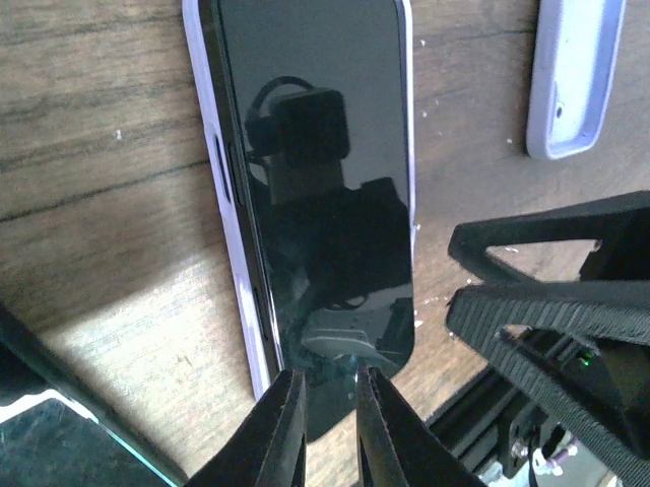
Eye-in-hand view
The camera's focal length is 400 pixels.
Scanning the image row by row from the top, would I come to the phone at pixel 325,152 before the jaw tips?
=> yes
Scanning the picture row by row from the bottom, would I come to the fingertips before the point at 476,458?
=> no
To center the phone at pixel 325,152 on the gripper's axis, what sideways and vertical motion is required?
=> 0.2 cm to the left, 4.6 cm up
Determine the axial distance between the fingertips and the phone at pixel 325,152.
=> roughly 5.3 cm
